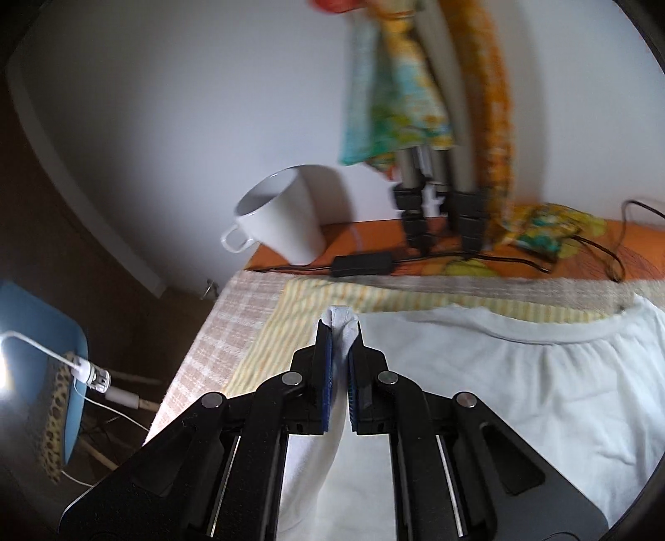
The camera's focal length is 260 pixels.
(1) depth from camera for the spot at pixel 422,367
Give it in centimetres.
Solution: ~15.6cm
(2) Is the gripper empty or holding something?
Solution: It is holding a pinched fold of white fabric.
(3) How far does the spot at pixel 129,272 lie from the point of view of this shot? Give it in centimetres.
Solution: ~109.0cm
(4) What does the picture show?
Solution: A black two-fingered gripper pinches white fabric above a table with patterned cloths, with a white mug, a black cable and colourful fabric near the wall behind.
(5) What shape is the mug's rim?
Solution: The mug's rim is round.
